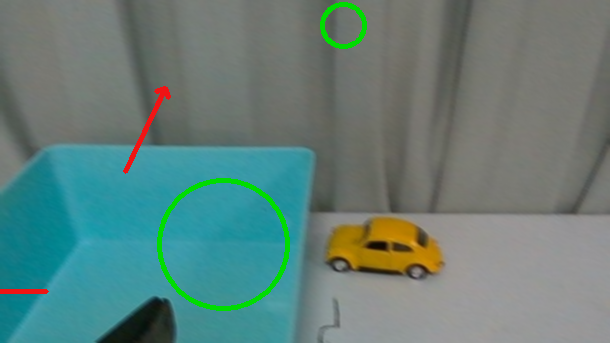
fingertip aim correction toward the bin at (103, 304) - 8 inches to the left and 10 inches down
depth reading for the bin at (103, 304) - 18 inches
